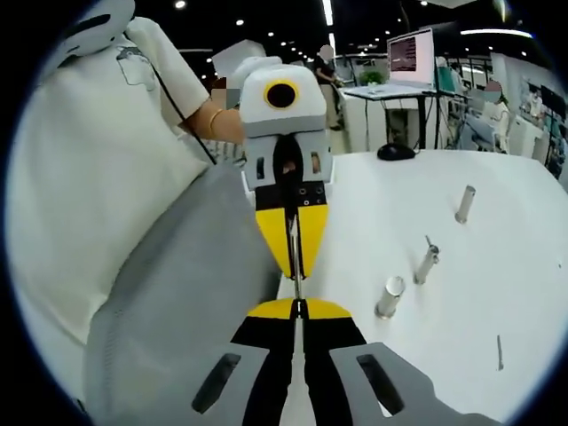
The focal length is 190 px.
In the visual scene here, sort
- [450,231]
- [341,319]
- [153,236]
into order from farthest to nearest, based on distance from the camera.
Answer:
[450,231]
[153,236]
[341,319]

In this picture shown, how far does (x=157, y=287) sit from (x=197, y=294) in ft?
0.169

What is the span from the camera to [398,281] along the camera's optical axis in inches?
5.59

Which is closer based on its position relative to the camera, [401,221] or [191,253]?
[191,253]

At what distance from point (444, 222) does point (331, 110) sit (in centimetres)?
363.1

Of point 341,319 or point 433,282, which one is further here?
point 433,282

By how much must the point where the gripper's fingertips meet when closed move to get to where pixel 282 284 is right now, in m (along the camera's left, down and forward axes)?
(0.019, 0.031, 0.121)

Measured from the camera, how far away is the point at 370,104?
5.246ft

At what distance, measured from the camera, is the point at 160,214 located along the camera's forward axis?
7.05 inches

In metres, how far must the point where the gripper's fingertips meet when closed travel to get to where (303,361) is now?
0.100

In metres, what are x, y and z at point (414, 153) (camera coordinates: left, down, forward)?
(-0.327, -0.168, 0.410)

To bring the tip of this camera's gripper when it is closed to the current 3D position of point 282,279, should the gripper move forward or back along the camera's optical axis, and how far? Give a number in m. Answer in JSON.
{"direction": "forward", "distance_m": 0.127}

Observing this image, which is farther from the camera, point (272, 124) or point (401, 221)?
point (401, 221)

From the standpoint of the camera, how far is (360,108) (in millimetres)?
1729

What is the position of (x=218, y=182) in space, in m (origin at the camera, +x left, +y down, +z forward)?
(0.105, -0.048, 0.247)

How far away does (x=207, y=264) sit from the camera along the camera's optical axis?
211mm

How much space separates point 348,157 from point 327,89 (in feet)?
10.977

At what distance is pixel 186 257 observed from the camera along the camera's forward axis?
0.195 metres

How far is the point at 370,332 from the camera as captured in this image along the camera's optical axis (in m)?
0.166

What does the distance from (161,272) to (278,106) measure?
20.8cm

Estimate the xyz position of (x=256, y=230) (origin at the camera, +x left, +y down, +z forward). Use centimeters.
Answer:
(5.6, 2.1, 27.8)

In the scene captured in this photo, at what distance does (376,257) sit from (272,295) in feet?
0.532

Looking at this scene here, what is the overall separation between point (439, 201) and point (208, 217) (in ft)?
1.296

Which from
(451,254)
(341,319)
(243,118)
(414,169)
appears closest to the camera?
(341,319)

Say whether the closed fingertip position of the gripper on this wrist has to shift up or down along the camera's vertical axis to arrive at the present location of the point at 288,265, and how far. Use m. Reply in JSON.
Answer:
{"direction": "up", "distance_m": 0.030}

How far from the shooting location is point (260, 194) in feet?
0.441

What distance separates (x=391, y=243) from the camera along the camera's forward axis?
0.249 metres
